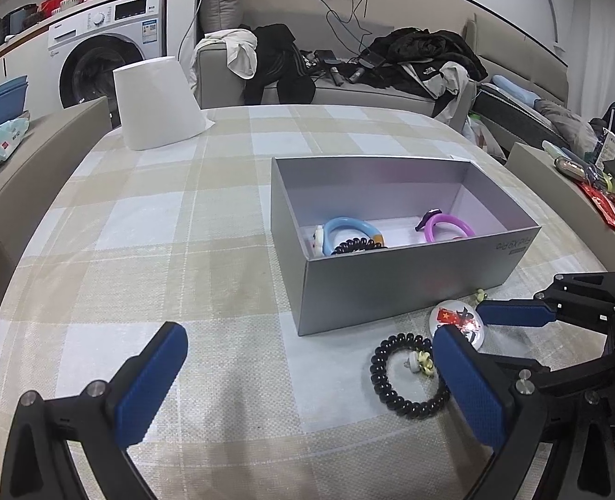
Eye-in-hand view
For this photo, is the grey open box seen at (x=383, y=288) or the white upturned paper cup seen at (x=157, y=104) closer to the camera? Format: JSON
Answer:
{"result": "grey open box"}
What distance is the spot at (x=297, y=440) from the camera at in inches? Format: JSON
Answer:
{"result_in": 4.6}
What's the range from the camera to the spot at (x=289, y=331) in inches? Format: JSON
Answer:
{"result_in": 6.4}
Is the spot at (x=249, y=276) or the spot at (x=437, y=103) the nearer one? Format: JSON
Answer:
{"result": "spot at (x=249, y=276)"}
How far off is the spot at (x=266, y=178) from whoever took this picture in inches? Format: JSON
Answer:
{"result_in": 11.2}
Tell me the distance between the grey open box seen at (x=383, y=288) and the white upturned paper cup seen at (x=157, y=104). Answer in inches. Format: JSON
Answer:
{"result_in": 13.6}
How far does the spot at (x=384, y=50) lie from the point of view of this shot in inches? Format: JSON
Answer:
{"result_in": 47.8}
